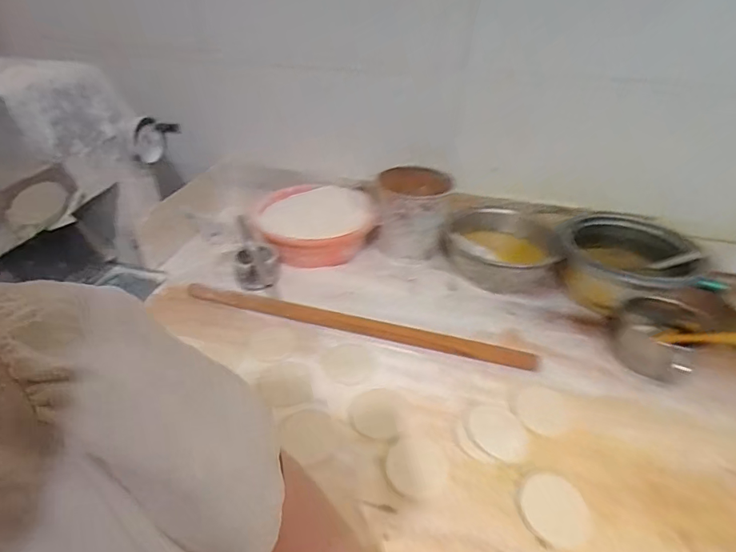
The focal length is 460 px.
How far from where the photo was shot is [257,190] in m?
1.291

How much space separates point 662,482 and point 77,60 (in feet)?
3.762

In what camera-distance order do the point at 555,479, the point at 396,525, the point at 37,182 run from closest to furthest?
the point at 396,525, the point at 555,479, the point at 37,182

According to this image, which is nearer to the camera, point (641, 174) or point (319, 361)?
point (319, 361)

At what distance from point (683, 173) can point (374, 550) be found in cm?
99.9

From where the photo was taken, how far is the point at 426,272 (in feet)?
3.508

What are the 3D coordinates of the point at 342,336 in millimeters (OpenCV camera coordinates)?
(-51, 113, 863)

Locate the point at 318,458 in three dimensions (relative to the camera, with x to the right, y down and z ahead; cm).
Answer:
(-7.2, 25.9, 65.1)

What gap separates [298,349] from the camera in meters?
0.835

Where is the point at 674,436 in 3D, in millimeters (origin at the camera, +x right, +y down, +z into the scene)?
(444, 234, 706)

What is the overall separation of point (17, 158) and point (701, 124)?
128.5 cm

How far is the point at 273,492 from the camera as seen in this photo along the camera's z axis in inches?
11.10

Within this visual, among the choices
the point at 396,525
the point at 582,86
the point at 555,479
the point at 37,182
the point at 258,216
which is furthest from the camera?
the point at 258,216

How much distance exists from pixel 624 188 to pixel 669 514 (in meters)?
0.728

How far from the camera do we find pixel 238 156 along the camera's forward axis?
139.8cm

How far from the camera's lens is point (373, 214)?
106.3cm

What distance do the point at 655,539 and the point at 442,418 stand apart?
0.287 meters

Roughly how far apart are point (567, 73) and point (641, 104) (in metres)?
0.165

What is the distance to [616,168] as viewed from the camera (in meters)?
1.079

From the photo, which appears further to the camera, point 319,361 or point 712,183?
point 712,183

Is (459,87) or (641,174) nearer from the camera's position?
(641,174)

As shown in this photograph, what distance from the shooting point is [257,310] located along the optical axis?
0.935 meters

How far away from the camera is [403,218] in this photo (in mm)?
1046
